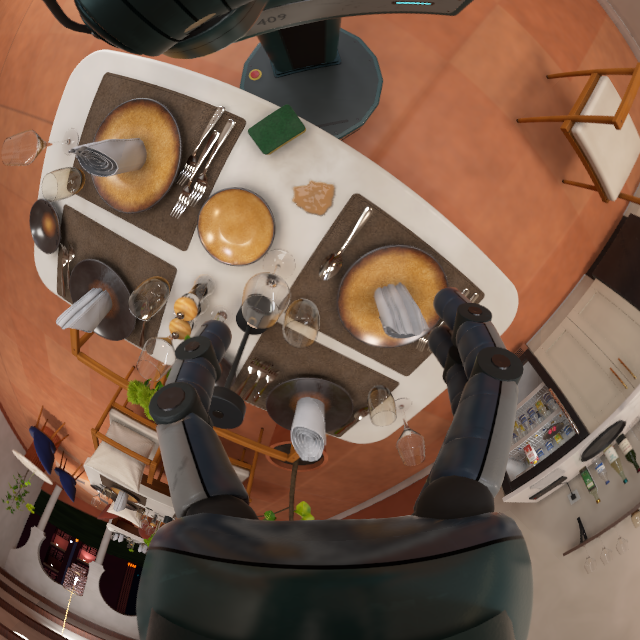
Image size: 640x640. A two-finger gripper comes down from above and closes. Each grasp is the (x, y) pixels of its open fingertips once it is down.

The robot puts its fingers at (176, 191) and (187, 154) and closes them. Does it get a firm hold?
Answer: No

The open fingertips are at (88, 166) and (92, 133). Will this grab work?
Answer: Yes

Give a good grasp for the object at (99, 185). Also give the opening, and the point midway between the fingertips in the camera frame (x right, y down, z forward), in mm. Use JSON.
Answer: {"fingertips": [[81, 181], [92, 138]], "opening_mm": 85, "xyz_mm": [-420, -287, 323]}

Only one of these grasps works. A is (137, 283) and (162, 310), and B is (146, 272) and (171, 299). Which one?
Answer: A

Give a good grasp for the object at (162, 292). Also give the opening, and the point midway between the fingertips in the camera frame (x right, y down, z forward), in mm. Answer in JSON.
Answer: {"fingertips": [[139, 281], [164, 307]], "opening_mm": 86, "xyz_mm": [-385, -58, 563]}

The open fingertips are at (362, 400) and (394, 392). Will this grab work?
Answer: No

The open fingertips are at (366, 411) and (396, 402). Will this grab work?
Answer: Yes

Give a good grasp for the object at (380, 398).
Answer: [[366, 407], [396, 401]]

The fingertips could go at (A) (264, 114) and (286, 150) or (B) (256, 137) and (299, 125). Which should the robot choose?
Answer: A

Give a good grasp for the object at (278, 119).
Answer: [[266, 114], [289, 147]]

